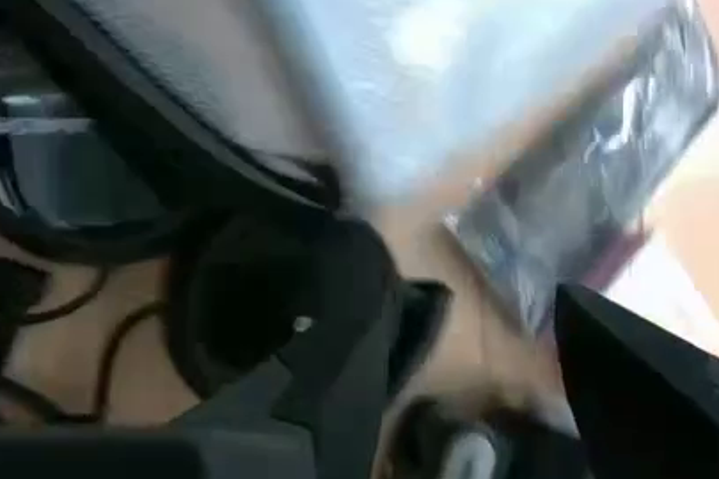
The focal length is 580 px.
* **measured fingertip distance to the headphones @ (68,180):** 13.2cm
